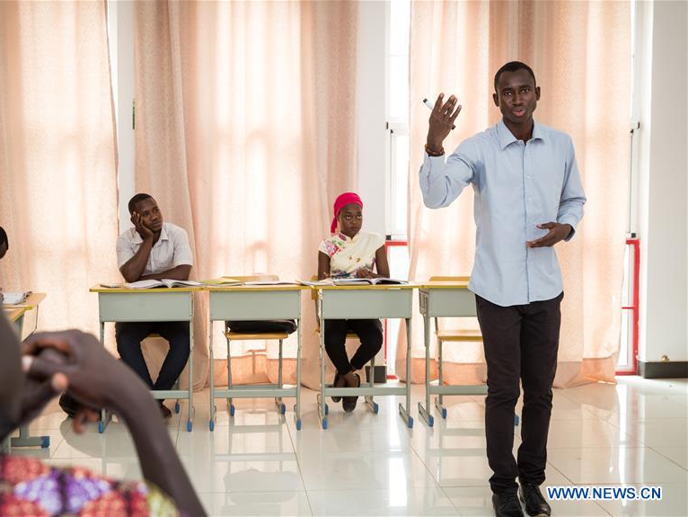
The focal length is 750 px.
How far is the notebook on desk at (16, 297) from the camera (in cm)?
369.5
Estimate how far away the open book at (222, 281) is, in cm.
424.2
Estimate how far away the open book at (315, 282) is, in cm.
433.6
